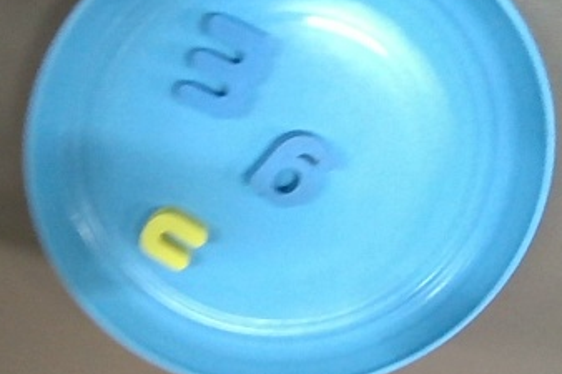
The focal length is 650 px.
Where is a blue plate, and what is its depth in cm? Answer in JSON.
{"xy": [288, 138], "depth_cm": 25.3}
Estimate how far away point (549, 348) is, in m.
0.304
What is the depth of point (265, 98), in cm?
24.7
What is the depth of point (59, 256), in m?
0.257
